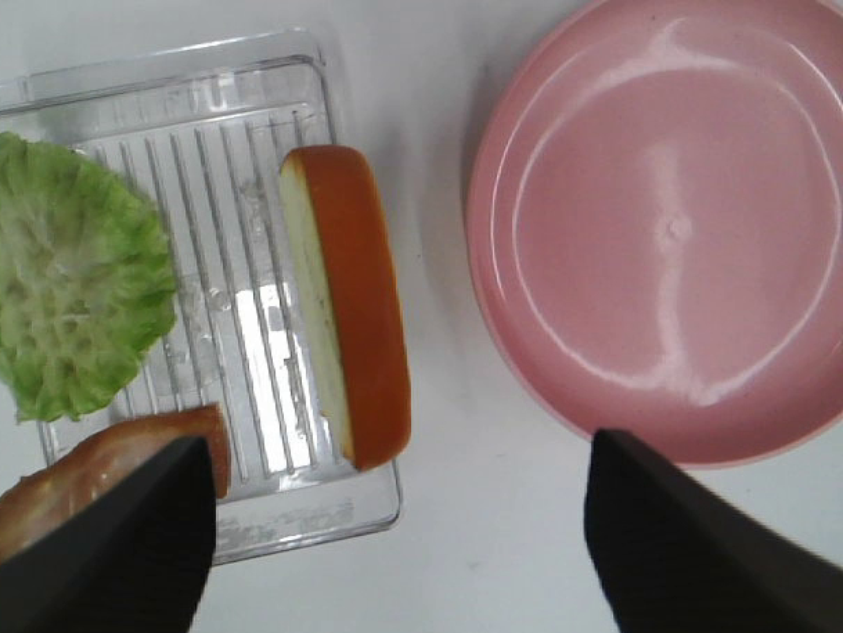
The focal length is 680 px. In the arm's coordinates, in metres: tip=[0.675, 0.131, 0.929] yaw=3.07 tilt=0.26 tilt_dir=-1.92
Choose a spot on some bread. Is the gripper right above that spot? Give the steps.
Bread: pixel (352, 304)
Where the gripper would land: (375, 391)
Error right in the image ≈ -0.007 m
Error up in the image ≈ 0.024 m
Image right, in the arm's axes = (cos(yaw), sin(yaw)) = (cos(3.07), sin(3.07)) = (-0.997, 0.072)
Image up, in the arm's axes = (-sin(yaw), cos(yaw)) = (-0.072, -0.997)
Move = error right × image right + error up × image up = -0.007 × (-0.997, 0.072) + 0.024 × (-0.072, -0.997) = (0.005, -0.024) m
Target = tip + move = (0.675, 0.131) + (0.005, -0.024) = (0.680, 0.107) m
Length of the move = √(0.005² + (-0.024)²) = 0.025 m
Lined up (within 0.02 m)? 0.025 ≥ 0.02, so no
